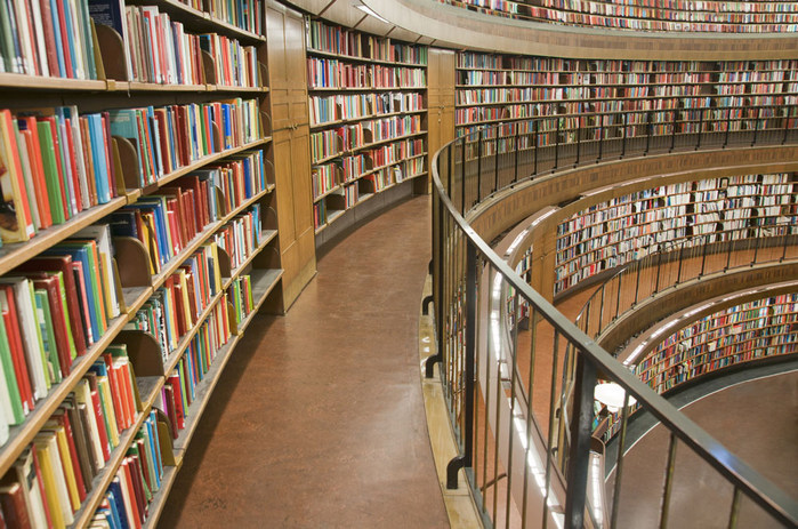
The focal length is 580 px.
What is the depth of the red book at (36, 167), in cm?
129.8
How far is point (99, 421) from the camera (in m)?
1.562
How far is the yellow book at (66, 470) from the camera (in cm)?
137.8
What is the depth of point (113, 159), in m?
1.662
